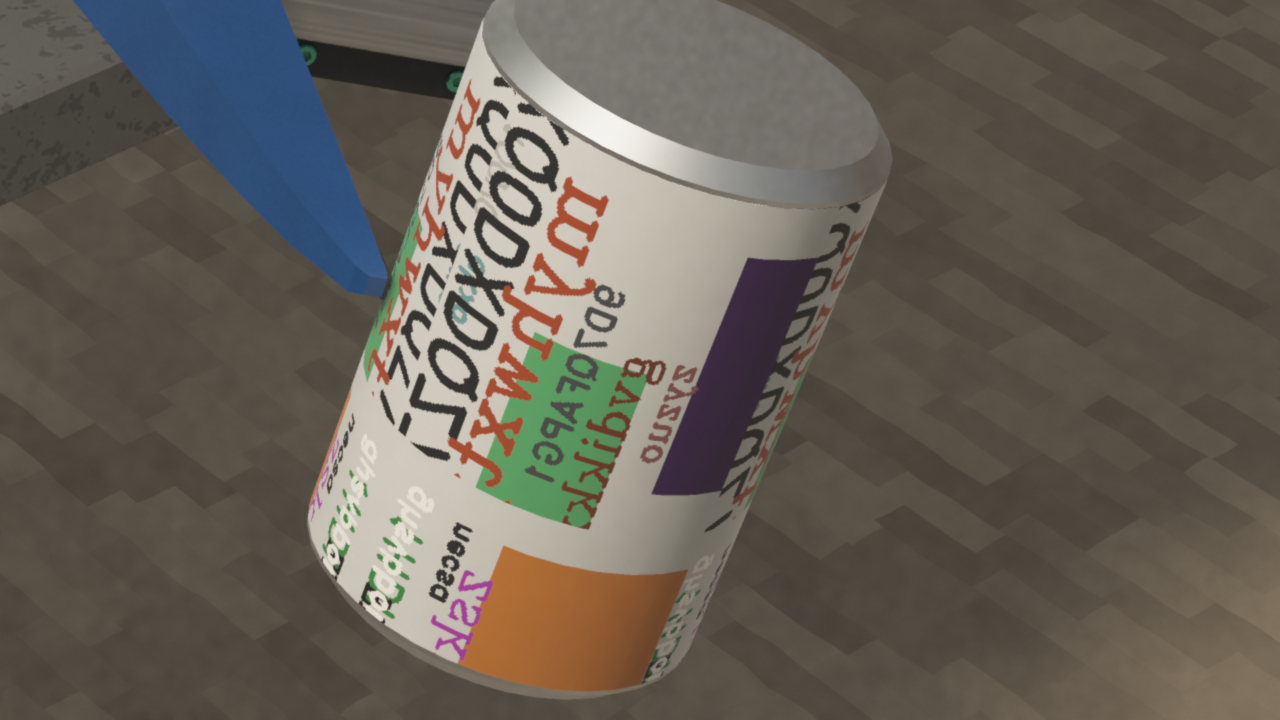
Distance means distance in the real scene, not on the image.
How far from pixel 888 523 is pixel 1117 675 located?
0.559 ft

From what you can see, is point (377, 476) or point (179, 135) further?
point (179, 135)

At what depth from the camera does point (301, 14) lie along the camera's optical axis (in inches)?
29.83

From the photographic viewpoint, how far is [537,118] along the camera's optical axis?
0.619 metres

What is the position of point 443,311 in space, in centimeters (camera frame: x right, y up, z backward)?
(-3.3, 0.8, -64.0)

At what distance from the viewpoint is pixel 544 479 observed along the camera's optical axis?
2.097 feet

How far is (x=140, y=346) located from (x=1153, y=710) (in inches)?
25.44

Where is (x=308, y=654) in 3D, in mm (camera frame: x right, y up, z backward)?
(-177, -157, -2015)

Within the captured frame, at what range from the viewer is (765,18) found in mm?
2529

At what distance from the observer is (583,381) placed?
630 millimetres

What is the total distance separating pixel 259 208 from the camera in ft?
2.217

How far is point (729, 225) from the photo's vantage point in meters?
0.617

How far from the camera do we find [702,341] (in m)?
0.628

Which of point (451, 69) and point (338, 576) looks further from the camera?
point (451, 69)

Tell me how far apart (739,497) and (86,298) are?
1.650 m

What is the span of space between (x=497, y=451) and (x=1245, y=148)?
1.820 meters

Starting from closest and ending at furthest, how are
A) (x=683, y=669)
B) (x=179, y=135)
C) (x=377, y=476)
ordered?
(x=377, y=476) < (x=683, y=669) < (x=179, y=135)
